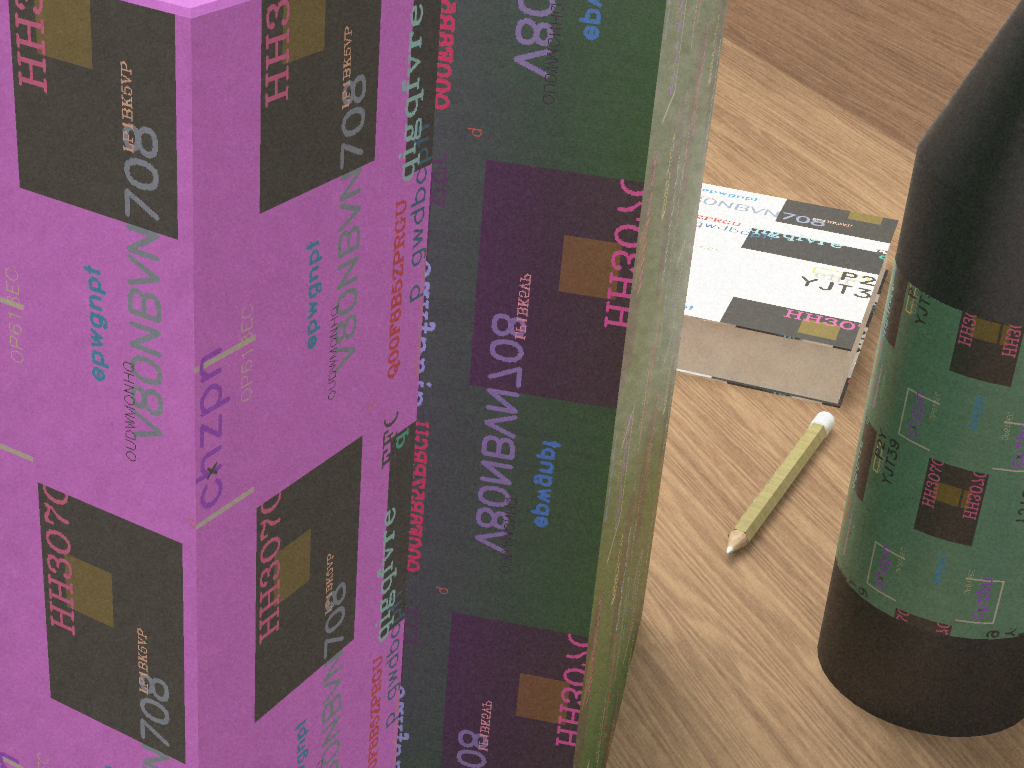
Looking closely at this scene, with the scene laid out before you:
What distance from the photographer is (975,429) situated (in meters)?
0.507

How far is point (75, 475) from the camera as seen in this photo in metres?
0.221

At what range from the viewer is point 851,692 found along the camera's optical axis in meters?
0.570

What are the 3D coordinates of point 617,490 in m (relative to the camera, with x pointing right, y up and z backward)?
(0.024, -0.024, -0.383)

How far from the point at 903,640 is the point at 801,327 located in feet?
0.792

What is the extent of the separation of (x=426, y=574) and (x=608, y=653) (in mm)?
94

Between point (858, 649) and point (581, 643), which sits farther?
point (858, 649)

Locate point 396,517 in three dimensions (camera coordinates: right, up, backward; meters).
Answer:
(-0.018, -0.021, -0.260)

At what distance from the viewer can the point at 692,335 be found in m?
0.771

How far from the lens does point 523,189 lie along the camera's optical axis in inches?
12.82

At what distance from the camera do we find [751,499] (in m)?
0.684

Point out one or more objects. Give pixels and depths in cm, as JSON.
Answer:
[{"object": "pencil", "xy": [779, 482], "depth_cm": 68.1}]

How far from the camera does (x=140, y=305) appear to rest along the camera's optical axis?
0.203 m

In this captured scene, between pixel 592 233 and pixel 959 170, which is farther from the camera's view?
pixel 959 170

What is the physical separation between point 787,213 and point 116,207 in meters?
0.719

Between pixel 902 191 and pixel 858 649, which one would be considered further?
pixel 902 191

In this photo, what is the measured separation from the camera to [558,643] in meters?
0.372

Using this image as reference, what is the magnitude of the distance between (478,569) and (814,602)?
11.18 inches
